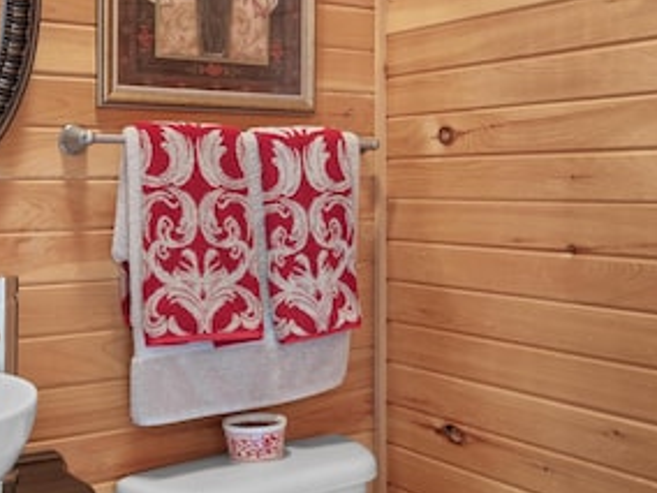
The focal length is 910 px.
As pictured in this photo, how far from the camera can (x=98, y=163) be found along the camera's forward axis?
1.68m

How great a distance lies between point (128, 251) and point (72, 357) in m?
0.23

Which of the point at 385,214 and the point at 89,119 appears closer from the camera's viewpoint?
the point at 89,119

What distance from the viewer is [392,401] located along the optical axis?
2.06 m

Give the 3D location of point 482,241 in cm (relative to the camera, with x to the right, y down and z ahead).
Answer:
(30, -1, 182)

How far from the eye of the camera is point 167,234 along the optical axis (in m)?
1.63

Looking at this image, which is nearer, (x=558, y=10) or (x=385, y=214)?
(x=558, y=10)

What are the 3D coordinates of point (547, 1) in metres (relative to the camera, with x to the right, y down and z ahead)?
(0.39, -0.44, 1.66)

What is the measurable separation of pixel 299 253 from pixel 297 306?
0.10 metres

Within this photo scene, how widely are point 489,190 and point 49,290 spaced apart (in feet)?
2.80

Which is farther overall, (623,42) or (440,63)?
(440,63)

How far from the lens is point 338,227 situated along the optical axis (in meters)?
1.82

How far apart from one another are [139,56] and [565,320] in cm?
92

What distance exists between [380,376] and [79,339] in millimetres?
710

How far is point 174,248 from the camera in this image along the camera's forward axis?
1634mm

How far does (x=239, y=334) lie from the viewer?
1690 millimetres

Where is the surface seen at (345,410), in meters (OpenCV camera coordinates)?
(0.04, 0.36, 2.04)

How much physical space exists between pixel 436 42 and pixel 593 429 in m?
0.82

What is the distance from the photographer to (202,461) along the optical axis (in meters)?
1.79

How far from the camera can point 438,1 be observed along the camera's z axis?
74.4 inches

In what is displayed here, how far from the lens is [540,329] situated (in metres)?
1.71
